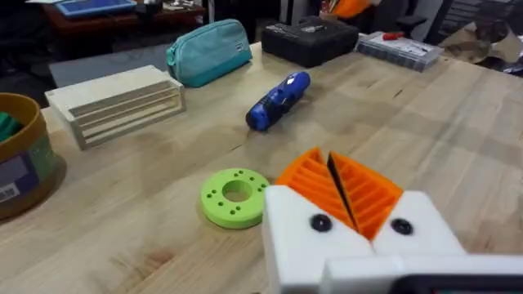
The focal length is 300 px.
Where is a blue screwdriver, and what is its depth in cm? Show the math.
Pixel: (278, 101)
Endpoints: (269, 90), (288, 111)
Size in the image = √((288 - 269)² + (111 - 90)²) = 28 px
Physical size ≈ 5.0 cm
Distance from the camera = focal length · physical size / size in the image = 300 · 5.0 / 28 = 53.6 cm
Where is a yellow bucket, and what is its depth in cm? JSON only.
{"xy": [20, 164], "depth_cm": 31.6}
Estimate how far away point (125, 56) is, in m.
1.37
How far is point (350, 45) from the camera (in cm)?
82.1
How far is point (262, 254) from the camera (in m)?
0.32
